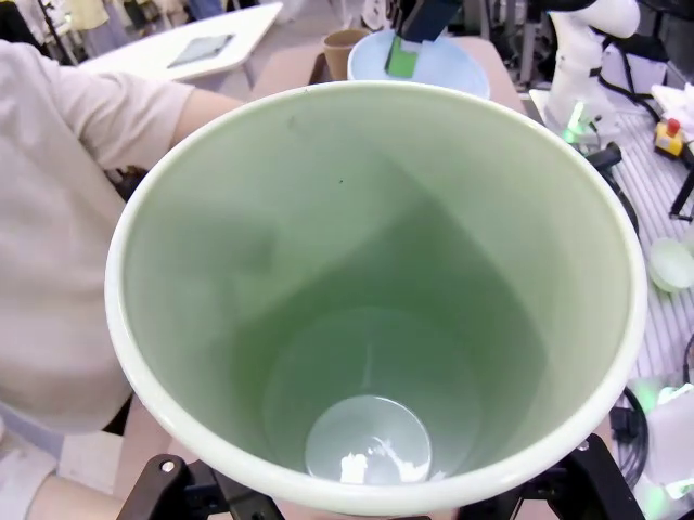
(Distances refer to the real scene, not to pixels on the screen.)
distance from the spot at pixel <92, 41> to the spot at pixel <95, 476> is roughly 3.4 metres
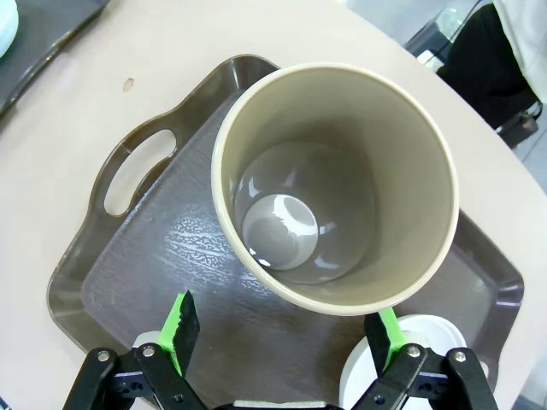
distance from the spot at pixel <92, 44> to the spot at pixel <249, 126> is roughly 0.3 metres
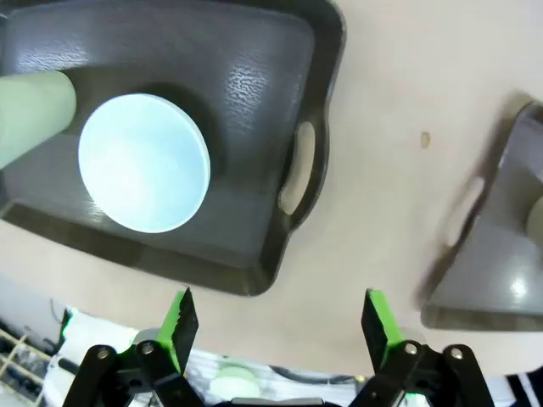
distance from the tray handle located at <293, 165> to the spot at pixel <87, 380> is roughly 0.2 metres
